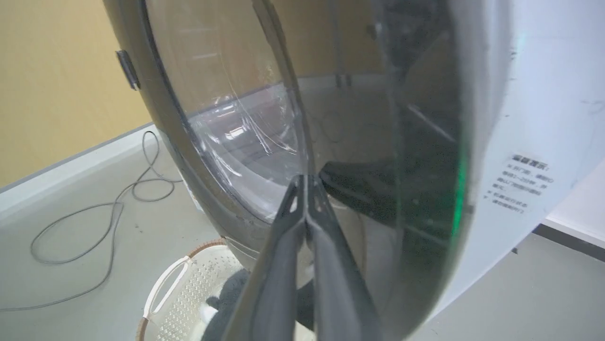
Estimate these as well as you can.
Prompt: Distance of the spot at pixel 458,303 from the lens (millimetres)? Roughly is fine.
Response: 524

Prompt: Distance of the spot at pixel 554,303 from the lens (millimetres)? Roughly is fine.
Response: 512

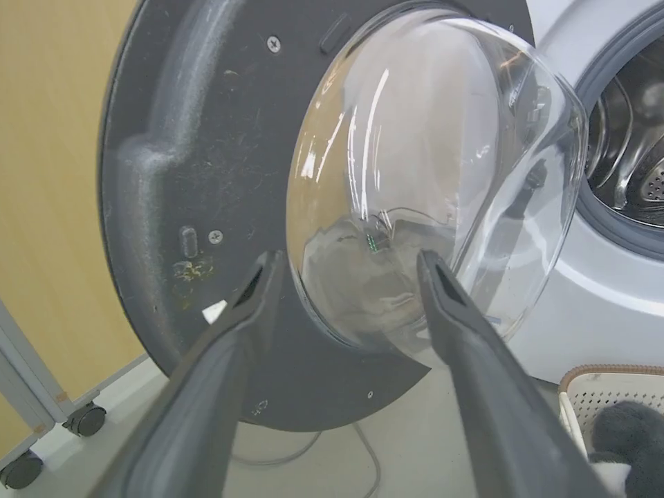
Prompt: Distance of the spot at pixel 55,175 from the lens (millimetres)? Roughly is fine.
Response: 583

Prompt: Distance of the spot at pixel 632,48 from the lens (millimetres)? Roughly is fine.
Response: 347

